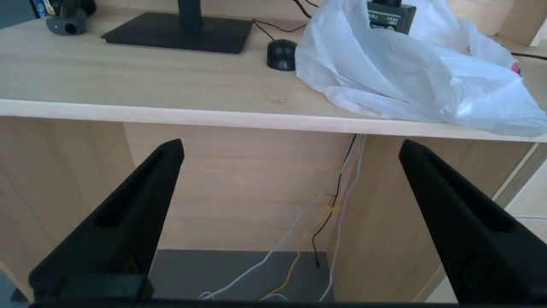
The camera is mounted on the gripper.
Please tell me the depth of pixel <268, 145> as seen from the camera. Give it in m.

0.876 m

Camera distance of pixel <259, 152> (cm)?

89.2 cm

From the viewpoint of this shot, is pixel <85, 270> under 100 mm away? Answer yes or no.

yes

